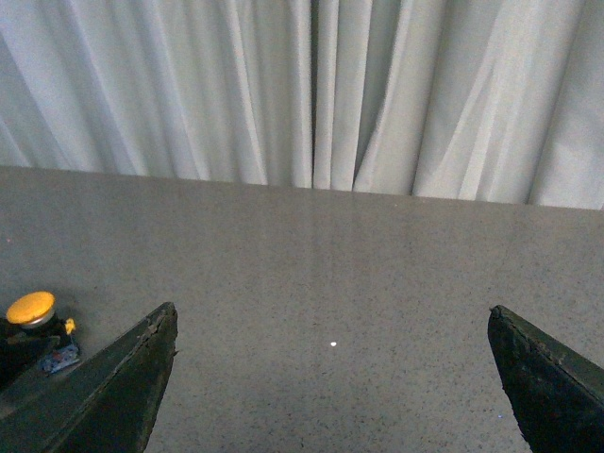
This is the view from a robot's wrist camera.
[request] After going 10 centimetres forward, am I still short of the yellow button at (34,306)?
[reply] yes
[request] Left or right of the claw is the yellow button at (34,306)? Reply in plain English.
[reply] I'm going with left.
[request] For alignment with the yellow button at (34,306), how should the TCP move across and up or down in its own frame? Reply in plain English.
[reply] Move the gripper 25.3 centimetres to the left and 16.0 centimetres down.
